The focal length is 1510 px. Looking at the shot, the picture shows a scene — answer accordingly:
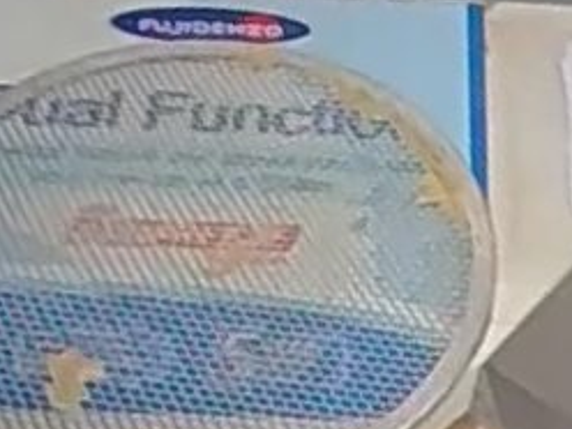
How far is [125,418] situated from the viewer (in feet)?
2.304

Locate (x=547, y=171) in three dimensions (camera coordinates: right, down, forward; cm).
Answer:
(15.9, -2.6, 90.4)

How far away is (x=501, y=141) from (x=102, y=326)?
29.2 cm

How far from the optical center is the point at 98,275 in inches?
30.02

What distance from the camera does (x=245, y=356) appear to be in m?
0.719

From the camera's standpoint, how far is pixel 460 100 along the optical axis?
2.974 feet

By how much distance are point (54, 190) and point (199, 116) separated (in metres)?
0.090

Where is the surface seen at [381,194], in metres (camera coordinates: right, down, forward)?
(0.050, -0.010, 0.787)

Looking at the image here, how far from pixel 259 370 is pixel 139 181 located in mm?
144

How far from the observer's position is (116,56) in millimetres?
868

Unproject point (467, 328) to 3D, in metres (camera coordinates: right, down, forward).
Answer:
(0.087, 0.055, 0.719)

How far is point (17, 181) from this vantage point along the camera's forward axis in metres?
0.803

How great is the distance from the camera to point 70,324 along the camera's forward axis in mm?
740

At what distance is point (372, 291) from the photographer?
73.9 centimetres

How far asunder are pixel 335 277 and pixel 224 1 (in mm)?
227

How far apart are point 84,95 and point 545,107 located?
0.881 ft

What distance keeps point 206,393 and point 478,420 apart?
0.449 feet

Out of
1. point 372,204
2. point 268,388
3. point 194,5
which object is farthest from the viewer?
point 194,5

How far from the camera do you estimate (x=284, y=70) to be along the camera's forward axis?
858 millimetres

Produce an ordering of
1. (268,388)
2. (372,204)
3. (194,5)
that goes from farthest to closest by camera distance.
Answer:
(194,5), (372,204), (268,388)

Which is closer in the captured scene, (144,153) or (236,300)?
(236,300)

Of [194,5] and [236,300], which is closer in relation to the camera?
[236,300]
